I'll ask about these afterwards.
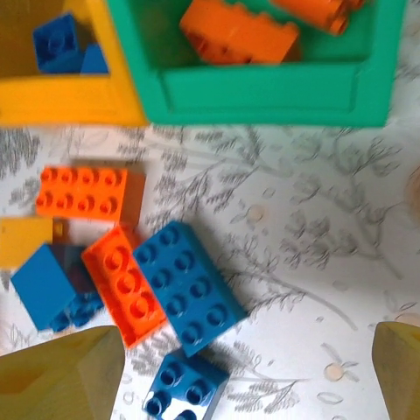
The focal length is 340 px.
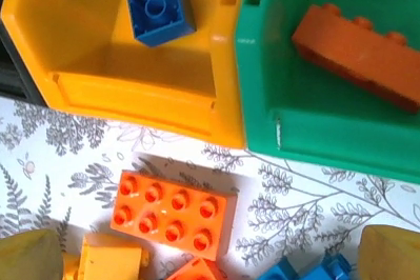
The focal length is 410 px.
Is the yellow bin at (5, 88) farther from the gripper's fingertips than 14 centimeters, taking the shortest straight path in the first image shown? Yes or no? Yes.
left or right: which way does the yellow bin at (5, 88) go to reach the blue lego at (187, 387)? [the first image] right
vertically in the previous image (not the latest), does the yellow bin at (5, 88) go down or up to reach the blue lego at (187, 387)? down
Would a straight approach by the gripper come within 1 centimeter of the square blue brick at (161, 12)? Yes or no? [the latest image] No.
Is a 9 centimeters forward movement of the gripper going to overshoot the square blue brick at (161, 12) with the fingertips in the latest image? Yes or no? No.
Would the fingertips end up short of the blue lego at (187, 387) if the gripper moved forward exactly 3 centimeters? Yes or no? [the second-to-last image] Yes.
